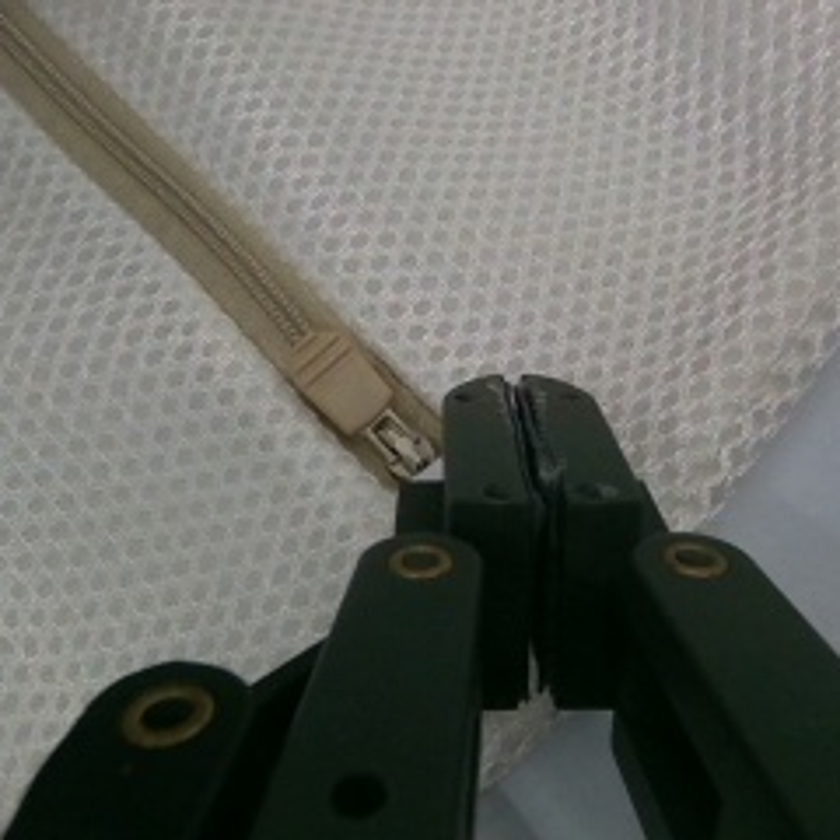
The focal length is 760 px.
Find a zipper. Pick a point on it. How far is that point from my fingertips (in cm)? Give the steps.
Where the fingertips would meet: at (527, 463), depth ≈ 11.2 cm
Zipper: at (358, 393), depth ≈ 10.3 cm
Ahead = object depth - fingertip depth = 10.3 - 11.2 = -0.9 cm
Right of the fingertips ≈ -2.3 cm
Down from the fingertips ≈ -1.0 cm
Total distance = sqrt(ahead^2 + right^2 + down^2) = sqrt((-0.9)^2 + (-2.3)^2 + (-1.0)^2) = 2.7 cm
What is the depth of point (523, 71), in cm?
14.0
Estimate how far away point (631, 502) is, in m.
0.075
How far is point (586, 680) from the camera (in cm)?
7.9
